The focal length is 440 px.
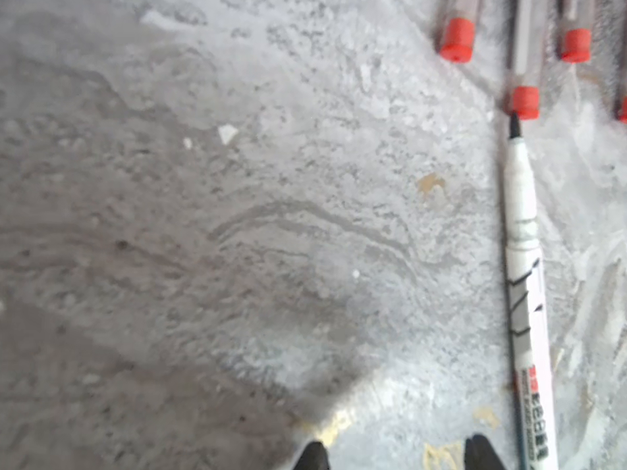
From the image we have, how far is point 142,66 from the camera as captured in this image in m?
0.086

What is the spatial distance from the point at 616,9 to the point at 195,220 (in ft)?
0.487

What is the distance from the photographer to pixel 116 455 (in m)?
0.094

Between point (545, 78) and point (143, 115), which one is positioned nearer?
point (143, 115)

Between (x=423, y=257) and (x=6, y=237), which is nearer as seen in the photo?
(x=6, y=237)

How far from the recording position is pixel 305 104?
0.321 feet

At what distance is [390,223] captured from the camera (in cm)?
10.9

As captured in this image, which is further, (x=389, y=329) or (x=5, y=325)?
(x=389, y=329)

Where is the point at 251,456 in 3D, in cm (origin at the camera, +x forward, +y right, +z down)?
(10.4, -1.2, 4.5)

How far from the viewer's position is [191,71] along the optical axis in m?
0.089

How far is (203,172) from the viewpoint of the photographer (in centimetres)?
9.3

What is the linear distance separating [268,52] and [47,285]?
5.6cm

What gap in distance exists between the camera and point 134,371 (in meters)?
0.093

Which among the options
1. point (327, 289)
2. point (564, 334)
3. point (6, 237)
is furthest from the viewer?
point (564, 334)

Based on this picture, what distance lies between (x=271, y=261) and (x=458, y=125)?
59 millimetres

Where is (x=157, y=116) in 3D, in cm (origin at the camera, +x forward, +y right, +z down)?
(8.8, -2.8, -2.1)

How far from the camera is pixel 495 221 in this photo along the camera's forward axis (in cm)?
12.2

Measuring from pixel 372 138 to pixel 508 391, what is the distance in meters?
0.087

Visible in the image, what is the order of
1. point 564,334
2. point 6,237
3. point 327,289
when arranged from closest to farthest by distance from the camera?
point 6,237 < point 327,289 < point 564,334

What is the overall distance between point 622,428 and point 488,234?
0.358 feet

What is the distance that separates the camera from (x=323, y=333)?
0.350ft

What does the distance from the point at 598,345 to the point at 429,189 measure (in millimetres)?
96

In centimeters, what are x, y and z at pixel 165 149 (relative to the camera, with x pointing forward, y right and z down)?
(9.0, -2.7, -1.5)
